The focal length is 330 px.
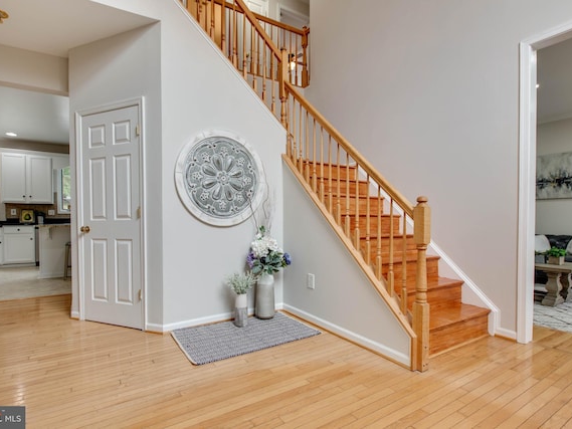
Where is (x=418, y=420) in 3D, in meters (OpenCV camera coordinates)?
(0.69, 1.07, 1.72)

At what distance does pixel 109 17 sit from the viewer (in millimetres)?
2755

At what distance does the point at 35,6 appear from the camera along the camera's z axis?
8.39 feet

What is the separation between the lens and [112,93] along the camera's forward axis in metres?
3.09

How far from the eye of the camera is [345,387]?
2.03 metres

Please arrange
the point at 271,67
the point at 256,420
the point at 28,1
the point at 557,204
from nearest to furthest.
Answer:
the point at 256,420, the point at 28,1, the point at 271,67, the point at 557,204

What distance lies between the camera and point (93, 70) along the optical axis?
10.3 feet

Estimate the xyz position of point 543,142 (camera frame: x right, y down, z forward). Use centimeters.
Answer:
(469, -132, 610)

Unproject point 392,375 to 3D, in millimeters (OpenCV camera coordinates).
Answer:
(702, 1064, 2180)

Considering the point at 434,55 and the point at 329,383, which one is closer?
the point at 329,383

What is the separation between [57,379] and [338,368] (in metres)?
1.86

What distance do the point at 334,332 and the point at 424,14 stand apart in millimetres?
3271

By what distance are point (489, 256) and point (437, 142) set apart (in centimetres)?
118

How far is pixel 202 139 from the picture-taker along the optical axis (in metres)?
3.06

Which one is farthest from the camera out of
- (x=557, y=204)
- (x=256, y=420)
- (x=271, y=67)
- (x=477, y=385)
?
(x=557, y=204)

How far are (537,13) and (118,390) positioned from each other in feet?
13.1

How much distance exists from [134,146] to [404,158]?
277 cm

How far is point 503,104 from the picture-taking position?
2.78 meters

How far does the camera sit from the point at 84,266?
10.6 ft

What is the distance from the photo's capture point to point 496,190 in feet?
9.28

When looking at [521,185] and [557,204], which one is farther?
[557,204]

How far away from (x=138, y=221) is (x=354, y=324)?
6.95 ft

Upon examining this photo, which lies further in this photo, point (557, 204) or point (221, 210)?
point (557, 204)
